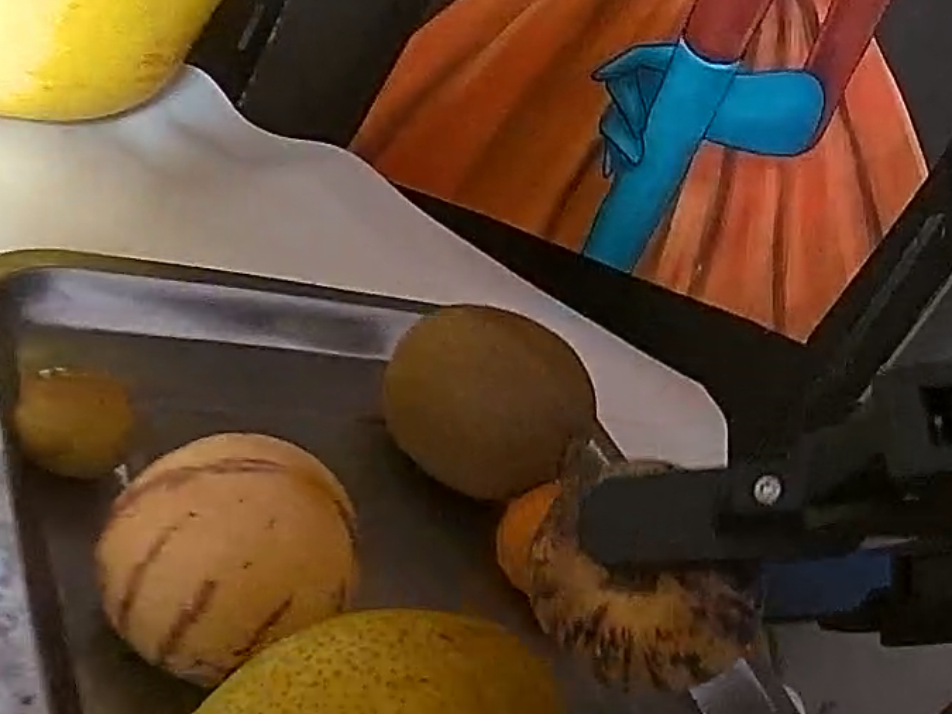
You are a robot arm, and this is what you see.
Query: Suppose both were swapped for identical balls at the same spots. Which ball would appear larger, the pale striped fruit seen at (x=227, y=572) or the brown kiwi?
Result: the pale striped fruit
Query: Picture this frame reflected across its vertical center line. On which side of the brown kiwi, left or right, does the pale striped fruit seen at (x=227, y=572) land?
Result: right
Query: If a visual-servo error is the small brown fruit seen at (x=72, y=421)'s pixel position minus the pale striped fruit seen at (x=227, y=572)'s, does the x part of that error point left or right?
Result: left
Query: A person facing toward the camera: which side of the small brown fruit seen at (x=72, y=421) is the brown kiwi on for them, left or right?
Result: left
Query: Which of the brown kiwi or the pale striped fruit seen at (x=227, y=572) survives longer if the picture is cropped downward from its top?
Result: the pale striped fruit
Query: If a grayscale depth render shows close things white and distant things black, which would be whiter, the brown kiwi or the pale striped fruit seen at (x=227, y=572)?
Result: the pale striped fruit
